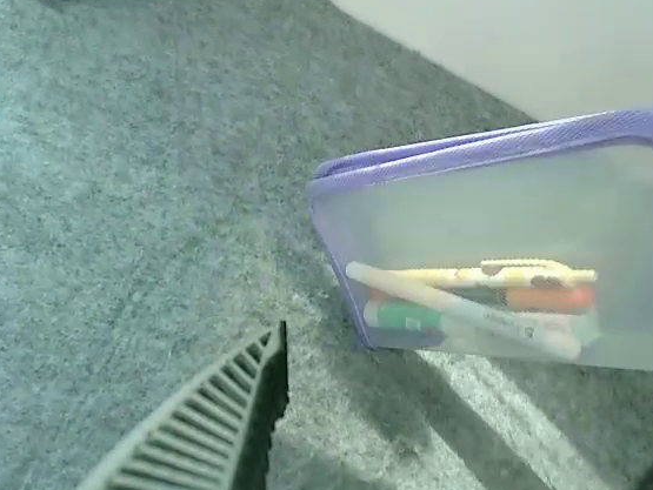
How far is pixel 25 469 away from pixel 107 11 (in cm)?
32.9

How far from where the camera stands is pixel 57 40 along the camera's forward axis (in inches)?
15.28

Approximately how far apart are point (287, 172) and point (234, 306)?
117 mm

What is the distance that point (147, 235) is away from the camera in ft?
1.127

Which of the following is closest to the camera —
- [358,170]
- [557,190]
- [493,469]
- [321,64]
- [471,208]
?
[557,190]

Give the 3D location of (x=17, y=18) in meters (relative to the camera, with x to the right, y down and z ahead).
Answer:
(-0.222, -0.163, 0.385)

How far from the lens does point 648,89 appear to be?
478 millimetres

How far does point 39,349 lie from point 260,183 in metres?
0.178

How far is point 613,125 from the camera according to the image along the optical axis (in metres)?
0.184

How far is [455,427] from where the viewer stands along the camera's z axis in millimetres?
354

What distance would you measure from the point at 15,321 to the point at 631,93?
52.0 cm

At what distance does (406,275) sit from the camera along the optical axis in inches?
10.99

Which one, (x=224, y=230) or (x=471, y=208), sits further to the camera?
(x=224, y=230)

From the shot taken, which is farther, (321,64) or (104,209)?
(321,64)

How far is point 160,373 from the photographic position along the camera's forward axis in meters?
0.309

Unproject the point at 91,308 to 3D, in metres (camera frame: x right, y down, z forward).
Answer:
(-0.138, 0.037, 0.313)

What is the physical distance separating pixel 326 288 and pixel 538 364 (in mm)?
172

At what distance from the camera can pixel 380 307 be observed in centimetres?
31.3

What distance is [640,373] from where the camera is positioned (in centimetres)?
43.0

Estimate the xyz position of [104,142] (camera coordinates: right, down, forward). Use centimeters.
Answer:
(-15.1, -6.9, 36.4)

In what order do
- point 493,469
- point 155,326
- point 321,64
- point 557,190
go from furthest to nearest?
point 321,64 > point 493,469 > point 155,326 > point 557,190

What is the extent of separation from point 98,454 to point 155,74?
0.880 feet

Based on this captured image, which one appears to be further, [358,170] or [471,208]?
[358,170]
